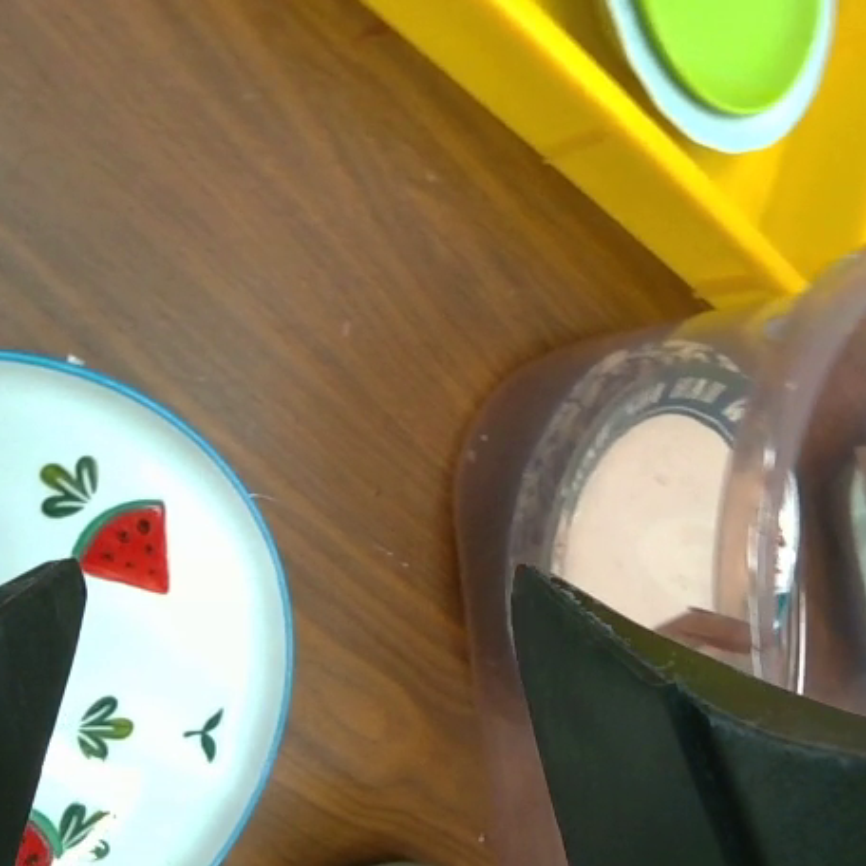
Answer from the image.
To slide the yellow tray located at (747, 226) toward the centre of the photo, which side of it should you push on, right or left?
Right
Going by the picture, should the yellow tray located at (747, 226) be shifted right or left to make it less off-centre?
Left
